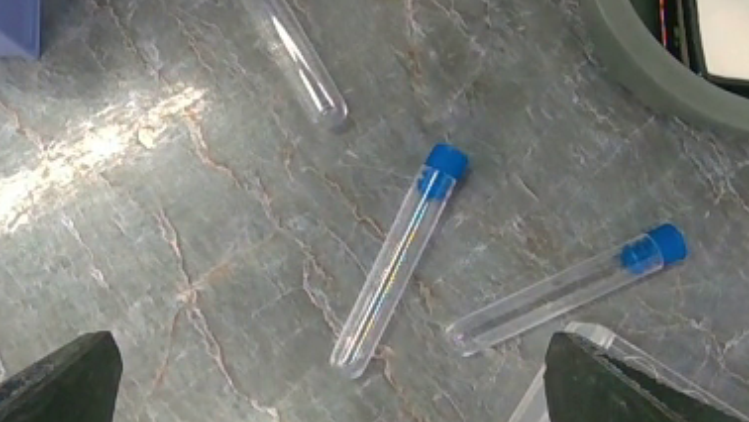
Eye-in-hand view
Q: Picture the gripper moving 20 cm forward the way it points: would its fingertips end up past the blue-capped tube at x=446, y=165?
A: yep
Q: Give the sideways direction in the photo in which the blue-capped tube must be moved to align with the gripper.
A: left
